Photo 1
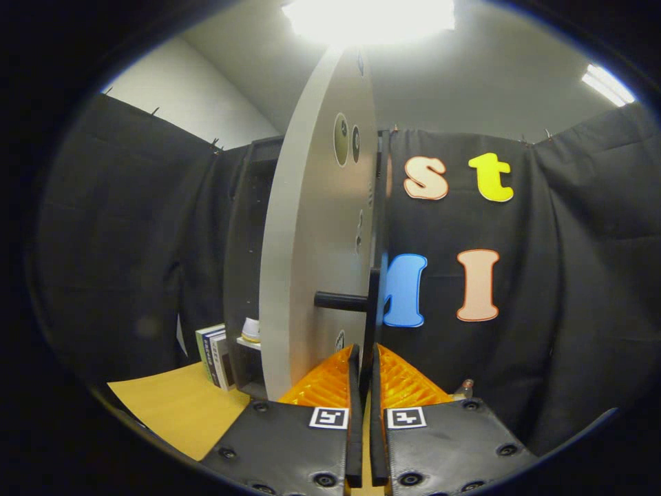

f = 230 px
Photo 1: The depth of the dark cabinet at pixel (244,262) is 591 mm.
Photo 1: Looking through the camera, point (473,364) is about 585 mm away.
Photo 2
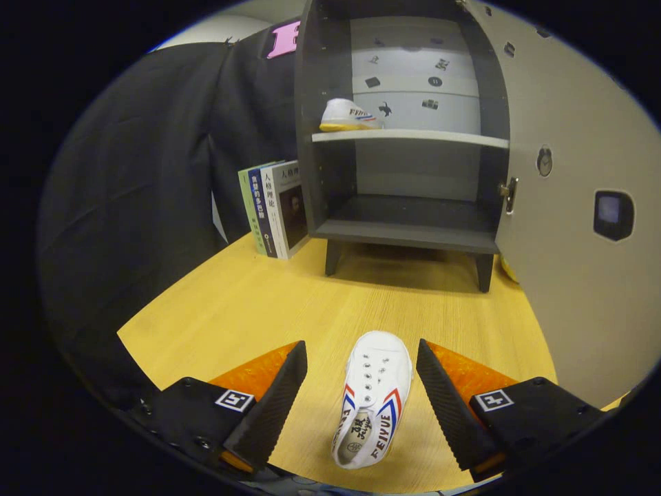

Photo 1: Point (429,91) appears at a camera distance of 1275 mm.
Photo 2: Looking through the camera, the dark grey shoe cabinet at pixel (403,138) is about 285 mm away.
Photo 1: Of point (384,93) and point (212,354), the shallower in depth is point (212,354).
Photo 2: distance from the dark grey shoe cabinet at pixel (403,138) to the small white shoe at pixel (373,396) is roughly 385 mm
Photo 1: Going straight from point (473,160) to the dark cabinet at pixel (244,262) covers 951 mm.
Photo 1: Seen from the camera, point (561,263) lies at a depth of 502 mm.
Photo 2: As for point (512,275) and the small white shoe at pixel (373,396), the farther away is point (512,275).
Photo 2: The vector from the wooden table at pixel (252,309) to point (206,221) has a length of 645 mm.
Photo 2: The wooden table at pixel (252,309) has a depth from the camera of 396 mm.
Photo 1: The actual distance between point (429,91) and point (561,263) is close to 1733 mm.
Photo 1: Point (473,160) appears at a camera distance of 735 mm.
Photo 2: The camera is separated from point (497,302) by 307 mm.
